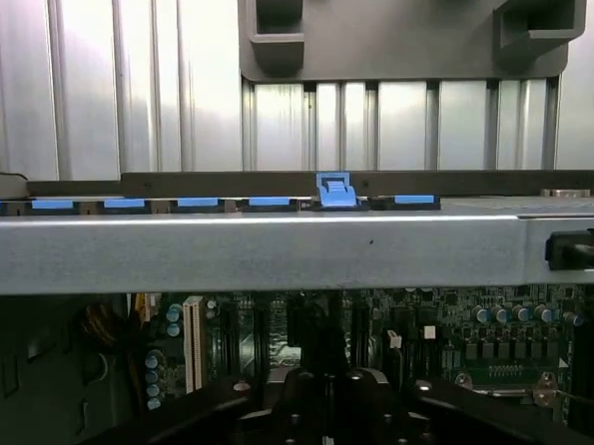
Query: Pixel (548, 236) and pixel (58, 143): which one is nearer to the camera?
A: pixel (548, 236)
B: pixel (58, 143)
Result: A
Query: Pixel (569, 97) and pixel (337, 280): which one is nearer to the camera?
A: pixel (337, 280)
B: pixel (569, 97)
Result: A
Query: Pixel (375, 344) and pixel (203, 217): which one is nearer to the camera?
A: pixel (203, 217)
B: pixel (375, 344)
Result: A
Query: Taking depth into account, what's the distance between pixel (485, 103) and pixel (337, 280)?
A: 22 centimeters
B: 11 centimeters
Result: A
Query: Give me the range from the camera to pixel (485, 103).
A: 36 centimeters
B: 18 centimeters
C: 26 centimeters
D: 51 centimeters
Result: C
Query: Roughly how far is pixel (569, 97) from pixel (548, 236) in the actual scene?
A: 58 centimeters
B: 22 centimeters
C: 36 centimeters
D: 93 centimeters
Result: B
